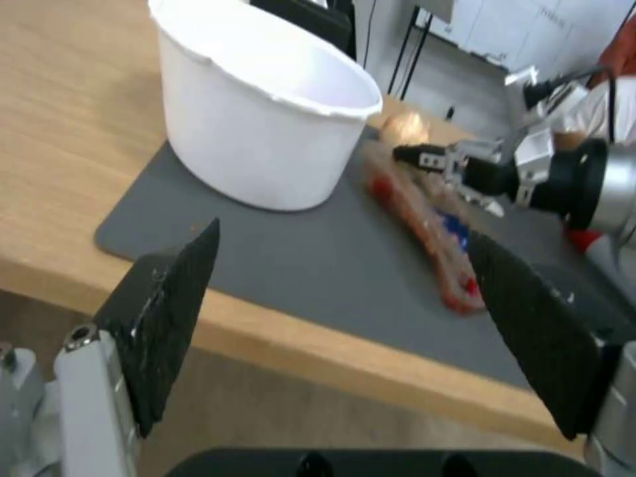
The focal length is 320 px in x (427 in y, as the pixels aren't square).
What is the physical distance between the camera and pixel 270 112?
9.56 inches

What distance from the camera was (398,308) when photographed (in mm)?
279

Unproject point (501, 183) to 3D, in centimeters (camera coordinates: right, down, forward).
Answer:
(19.6, -4.7, 34.1)

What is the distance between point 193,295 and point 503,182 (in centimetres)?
33.9

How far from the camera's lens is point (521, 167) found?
326 mm

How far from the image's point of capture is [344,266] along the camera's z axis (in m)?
0.294

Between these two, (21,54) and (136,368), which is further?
(21,54)

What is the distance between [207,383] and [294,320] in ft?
3.259

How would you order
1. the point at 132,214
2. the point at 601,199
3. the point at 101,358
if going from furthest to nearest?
1. the point at 601,199
2. the point at 132,214
3. the point at 101,358

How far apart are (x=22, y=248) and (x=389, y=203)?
0.332 meters

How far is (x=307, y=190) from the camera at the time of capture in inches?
12.21

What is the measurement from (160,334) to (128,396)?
1.4cm

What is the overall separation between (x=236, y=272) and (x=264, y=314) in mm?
34

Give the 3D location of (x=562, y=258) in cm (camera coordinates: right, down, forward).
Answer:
(35.9, 1.7, 46.9)

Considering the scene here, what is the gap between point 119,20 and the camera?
1.584ft

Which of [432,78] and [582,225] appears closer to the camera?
[582,225]

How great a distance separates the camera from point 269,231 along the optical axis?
29.0 centimetres

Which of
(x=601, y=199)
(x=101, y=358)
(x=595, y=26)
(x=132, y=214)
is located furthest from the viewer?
(x=595, y=26)

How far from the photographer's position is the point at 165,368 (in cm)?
8.9

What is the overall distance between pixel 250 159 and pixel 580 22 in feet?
11.337

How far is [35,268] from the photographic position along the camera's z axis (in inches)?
7.88

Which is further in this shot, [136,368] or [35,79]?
[35,79]

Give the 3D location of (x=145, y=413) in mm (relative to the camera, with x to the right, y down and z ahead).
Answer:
(-43, 32, 80)
